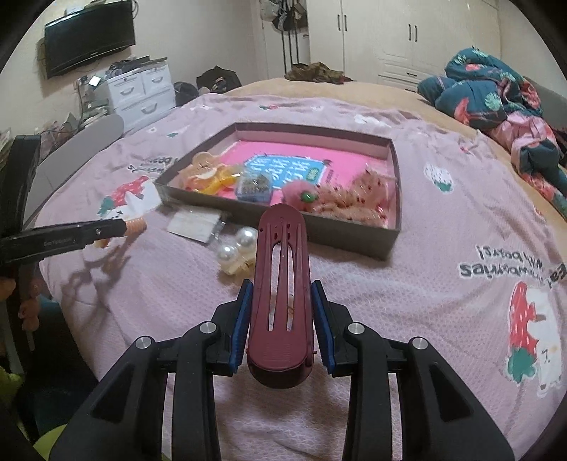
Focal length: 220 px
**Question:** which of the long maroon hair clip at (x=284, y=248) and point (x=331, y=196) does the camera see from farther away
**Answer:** point (x=331, y=196)

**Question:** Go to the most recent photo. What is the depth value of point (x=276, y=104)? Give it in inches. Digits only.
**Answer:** 23.1

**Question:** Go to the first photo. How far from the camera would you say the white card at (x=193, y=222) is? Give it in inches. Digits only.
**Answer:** 9.0

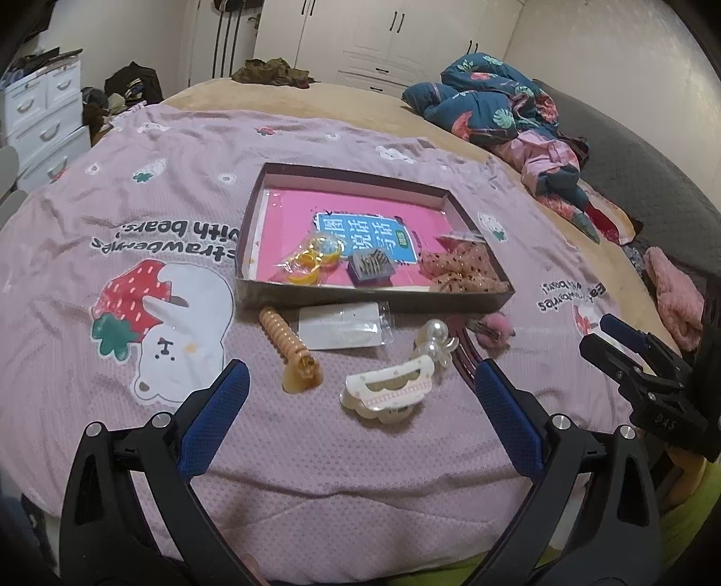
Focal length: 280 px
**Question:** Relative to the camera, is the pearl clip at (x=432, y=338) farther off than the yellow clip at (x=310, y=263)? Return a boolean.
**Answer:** false

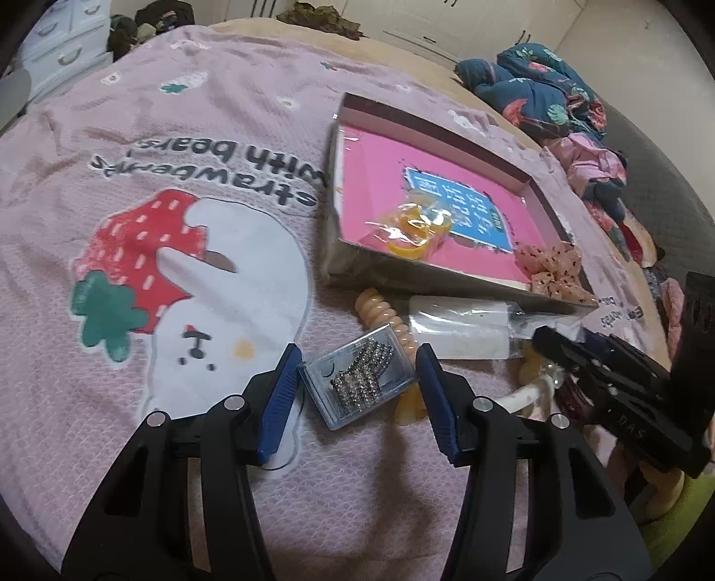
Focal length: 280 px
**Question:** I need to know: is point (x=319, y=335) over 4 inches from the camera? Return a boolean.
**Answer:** true

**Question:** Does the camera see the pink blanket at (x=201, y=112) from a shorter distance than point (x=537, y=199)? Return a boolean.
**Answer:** true

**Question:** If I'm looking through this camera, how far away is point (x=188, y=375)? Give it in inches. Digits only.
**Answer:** 4.0

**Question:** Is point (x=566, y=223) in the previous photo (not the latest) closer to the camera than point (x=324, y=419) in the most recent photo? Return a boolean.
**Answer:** false

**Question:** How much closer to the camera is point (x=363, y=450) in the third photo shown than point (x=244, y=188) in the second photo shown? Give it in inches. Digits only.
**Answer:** 9.3

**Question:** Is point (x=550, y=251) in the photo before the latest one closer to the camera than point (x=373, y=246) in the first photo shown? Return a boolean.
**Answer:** false

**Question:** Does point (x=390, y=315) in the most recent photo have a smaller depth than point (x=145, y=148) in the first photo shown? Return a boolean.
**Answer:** true

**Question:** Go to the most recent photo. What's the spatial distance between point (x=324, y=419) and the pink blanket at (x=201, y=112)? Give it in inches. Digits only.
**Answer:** 11.1

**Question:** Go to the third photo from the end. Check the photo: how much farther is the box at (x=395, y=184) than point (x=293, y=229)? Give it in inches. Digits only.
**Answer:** 3.7

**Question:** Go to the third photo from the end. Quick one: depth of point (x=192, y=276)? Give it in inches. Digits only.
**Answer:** 7.5

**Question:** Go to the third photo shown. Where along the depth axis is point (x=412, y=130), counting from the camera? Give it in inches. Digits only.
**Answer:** 11.5

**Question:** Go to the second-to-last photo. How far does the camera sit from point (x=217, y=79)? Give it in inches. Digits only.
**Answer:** 41.0

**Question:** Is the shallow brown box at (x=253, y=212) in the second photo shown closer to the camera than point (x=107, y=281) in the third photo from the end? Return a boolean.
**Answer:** false

